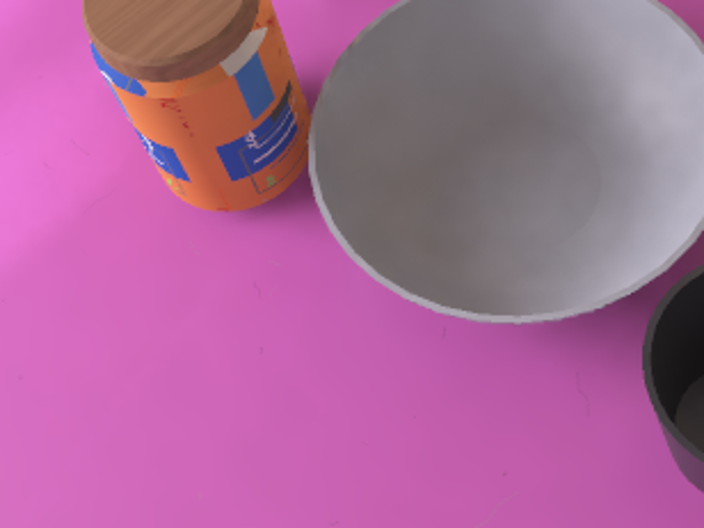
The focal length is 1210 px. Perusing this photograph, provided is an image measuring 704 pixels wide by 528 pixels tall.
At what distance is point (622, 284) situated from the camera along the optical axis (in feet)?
1.667

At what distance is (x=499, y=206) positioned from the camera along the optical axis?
56.3cm

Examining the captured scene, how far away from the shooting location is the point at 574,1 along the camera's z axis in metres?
0.570

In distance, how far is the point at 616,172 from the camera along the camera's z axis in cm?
56.0

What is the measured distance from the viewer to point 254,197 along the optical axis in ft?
1.890

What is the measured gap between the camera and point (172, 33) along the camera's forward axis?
0.489m

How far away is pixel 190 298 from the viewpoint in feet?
1.878
